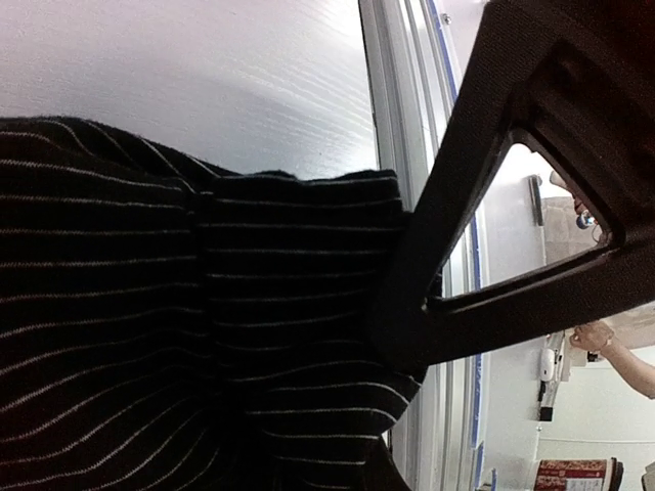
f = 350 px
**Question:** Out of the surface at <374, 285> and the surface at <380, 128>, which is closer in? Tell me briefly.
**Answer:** That would be the surface at <374, 285>.

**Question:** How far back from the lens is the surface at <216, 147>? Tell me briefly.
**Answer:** That's 9.4 centimetres.

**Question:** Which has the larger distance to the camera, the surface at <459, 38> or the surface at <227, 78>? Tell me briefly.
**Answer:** The surface at <459, 38> sits farther back.

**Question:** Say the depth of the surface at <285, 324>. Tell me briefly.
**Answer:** Close to 6.6 centimetres.

